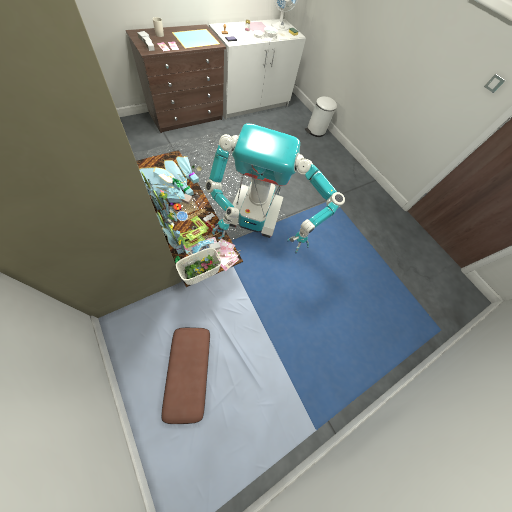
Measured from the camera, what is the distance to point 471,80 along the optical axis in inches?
72.27

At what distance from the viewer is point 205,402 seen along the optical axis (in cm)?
162.1

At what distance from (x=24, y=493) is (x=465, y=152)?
3181 millimetres

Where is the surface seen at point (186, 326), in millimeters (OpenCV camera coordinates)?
(-528, 536, 1826)

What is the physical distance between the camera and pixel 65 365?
115.1 centimetres

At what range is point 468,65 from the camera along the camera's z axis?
71.58 inches

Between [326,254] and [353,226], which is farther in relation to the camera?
[353,226]

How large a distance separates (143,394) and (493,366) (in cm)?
213.0

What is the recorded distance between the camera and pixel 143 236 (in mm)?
1260

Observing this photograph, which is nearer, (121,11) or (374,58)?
(121,11)

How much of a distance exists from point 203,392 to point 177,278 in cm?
83.1

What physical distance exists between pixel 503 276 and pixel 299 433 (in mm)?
2231

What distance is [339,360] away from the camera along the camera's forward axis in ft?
6.11

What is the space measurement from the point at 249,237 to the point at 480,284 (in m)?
2.27

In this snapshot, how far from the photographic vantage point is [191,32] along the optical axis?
7.690ft

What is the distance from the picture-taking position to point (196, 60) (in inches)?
90.37

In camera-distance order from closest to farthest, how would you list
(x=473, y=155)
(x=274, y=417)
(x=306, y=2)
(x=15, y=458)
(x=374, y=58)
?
(x=15, y=458)
(x=274, y=417)
(x=473, y=155)
(x=374, y=58)
(x=306, y=2)

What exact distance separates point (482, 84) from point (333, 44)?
5.336 feet

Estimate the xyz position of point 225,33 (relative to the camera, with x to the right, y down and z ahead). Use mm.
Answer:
(-306, -2233, 2411)

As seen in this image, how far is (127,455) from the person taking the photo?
1350mm

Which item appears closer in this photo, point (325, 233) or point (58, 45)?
point (58, 45)

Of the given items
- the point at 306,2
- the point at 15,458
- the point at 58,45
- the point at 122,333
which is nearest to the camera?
the point at 58,45

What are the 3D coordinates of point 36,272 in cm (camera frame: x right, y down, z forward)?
(-99.8, 7.5, 109.2)
